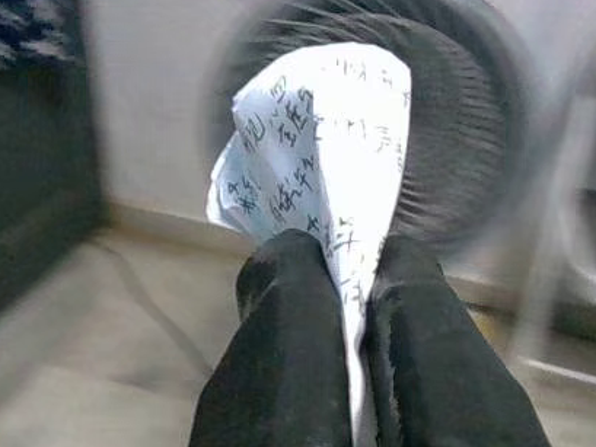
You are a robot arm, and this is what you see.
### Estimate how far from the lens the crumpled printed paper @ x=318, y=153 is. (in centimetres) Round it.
9cm

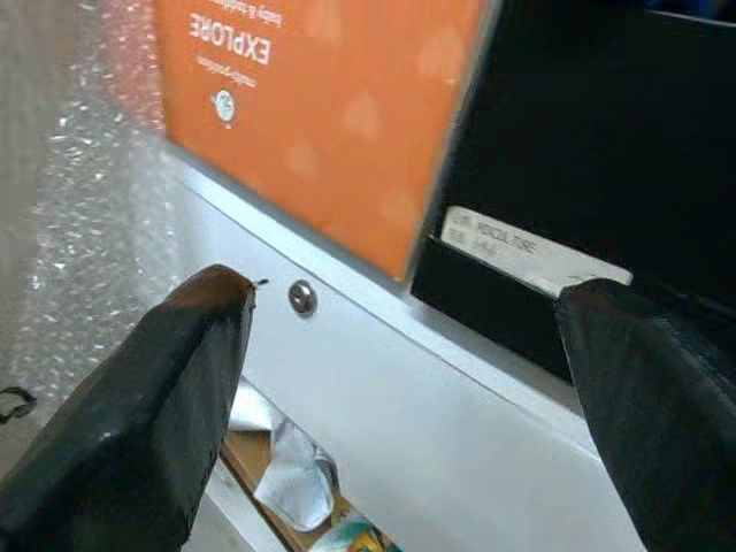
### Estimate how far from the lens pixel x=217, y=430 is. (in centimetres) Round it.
8cm

